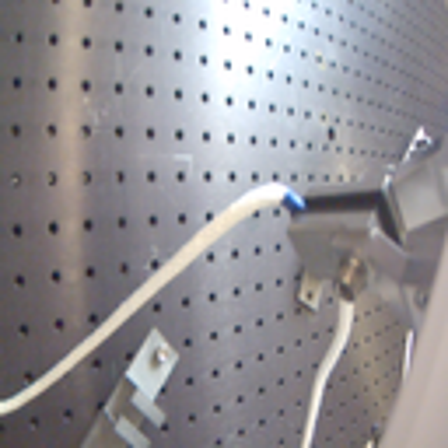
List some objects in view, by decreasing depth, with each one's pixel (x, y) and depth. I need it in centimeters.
- metal bracket: [313, 285], 37.2 cm
- metal bracket: [131, 404], 23.8 cm

